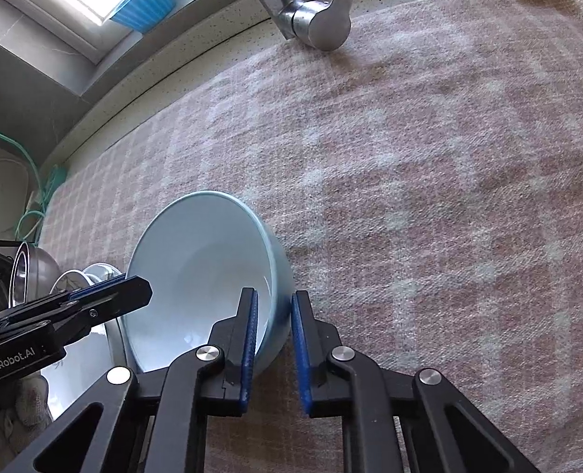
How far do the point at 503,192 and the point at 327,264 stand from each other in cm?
11.7

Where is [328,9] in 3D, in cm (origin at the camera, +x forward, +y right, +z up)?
(17.3, 3.3, 17.7)

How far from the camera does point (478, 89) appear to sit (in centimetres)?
15.1

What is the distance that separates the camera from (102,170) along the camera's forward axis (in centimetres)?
34.8

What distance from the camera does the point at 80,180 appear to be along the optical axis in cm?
38.2

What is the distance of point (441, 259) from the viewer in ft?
0.469

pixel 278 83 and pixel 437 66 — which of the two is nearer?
pixel 437 66

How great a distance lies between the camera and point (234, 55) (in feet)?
1.102

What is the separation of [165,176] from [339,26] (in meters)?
0.212

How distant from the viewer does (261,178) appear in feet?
0.680

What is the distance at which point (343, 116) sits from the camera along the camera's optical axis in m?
0.193

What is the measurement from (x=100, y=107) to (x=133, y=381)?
58.4cm

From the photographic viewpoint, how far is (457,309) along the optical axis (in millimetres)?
132

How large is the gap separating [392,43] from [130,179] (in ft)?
1.013

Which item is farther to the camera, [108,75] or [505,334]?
[108,75]

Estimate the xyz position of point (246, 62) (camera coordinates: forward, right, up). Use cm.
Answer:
(26.4, -4.6, 18.5)

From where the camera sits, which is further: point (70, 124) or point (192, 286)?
point (70, 124)
